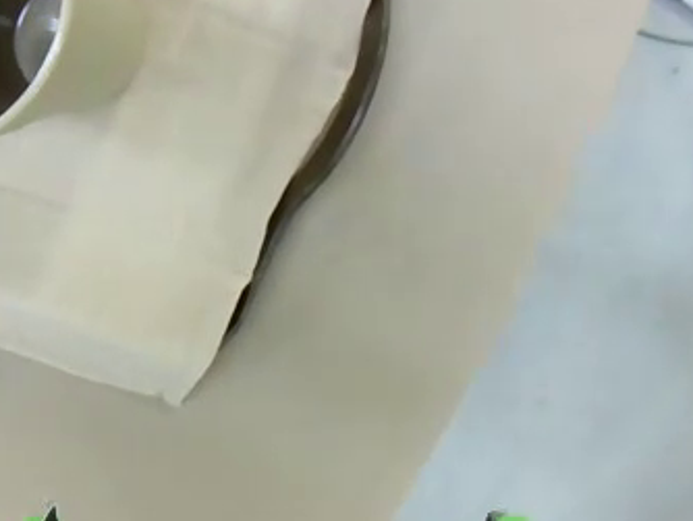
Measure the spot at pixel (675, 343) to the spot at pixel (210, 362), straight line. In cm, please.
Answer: 128.4
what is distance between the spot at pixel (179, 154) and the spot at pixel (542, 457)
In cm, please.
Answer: 126.5
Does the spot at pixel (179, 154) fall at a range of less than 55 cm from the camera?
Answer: Yes.
